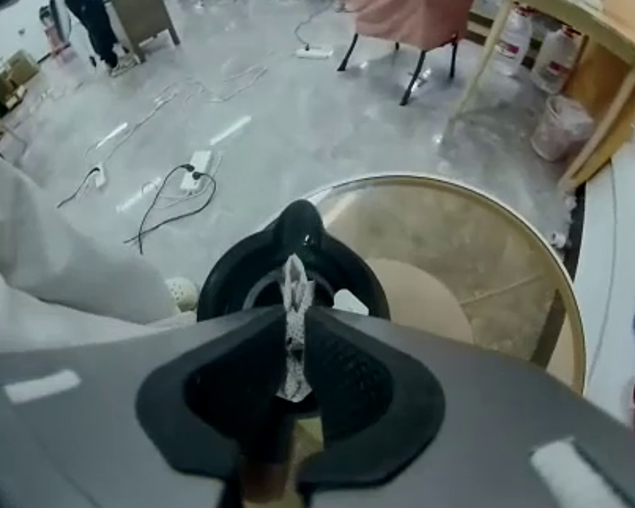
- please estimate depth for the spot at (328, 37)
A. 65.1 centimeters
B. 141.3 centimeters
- B
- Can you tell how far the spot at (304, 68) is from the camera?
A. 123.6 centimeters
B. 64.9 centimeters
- A
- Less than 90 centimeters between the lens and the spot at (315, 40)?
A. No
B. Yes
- A
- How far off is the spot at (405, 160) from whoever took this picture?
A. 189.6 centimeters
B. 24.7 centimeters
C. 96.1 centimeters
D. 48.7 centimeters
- C
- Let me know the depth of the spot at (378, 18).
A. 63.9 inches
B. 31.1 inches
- B
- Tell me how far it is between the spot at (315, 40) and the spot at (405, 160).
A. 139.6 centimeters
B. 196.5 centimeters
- A
